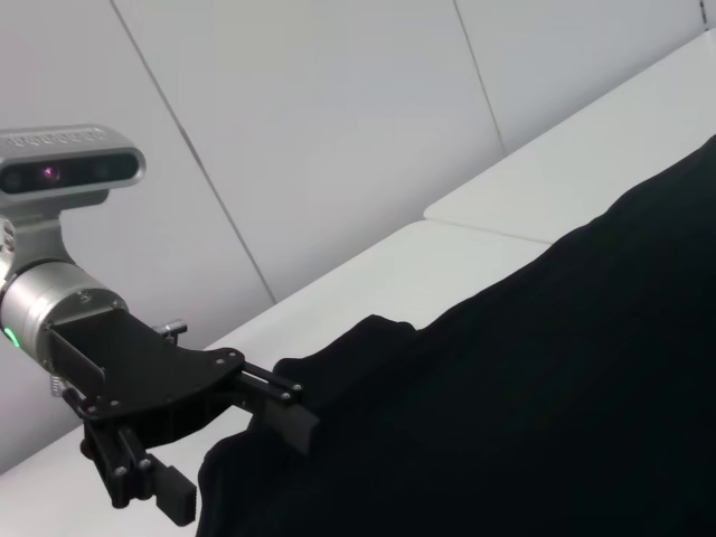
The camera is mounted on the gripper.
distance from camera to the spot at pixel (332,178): 85.7 cm
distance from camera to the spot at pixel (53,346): 37.9 cm
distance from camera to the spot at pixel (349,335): 63.5 cm
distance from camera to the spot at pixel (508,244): 67.9 cm
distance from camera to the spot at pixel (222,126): 78.9 cm
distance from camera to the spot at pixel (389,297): 68.9 cm
